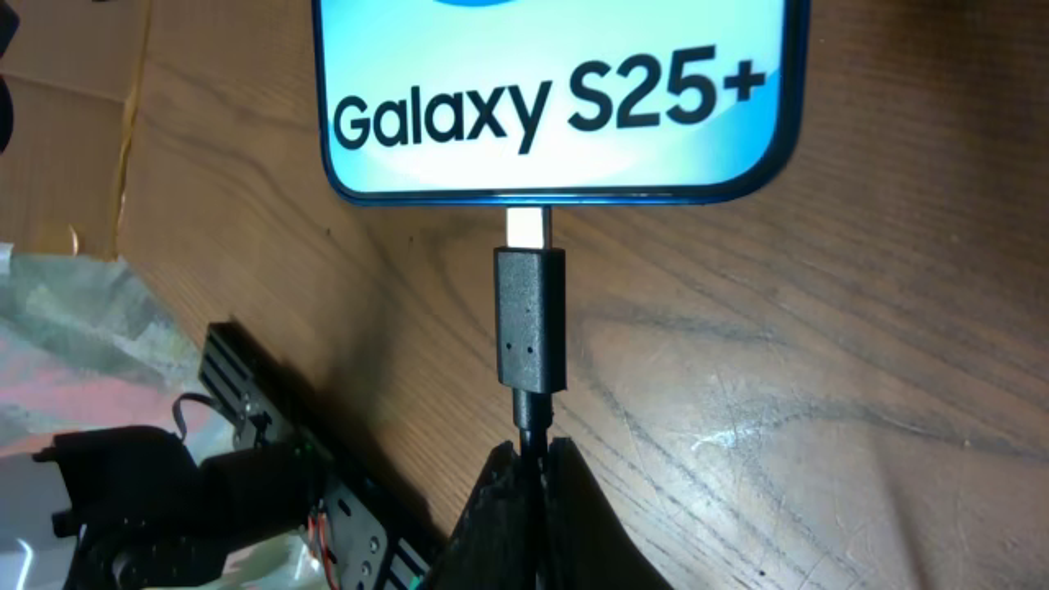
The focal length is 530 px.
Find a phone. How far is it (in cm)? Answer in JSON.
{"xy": [500, 100], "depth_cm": 6.9}
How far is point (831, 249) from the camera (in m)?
0.199
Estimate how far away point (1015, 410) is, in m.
0.168
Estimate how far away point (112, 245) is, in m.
0.705
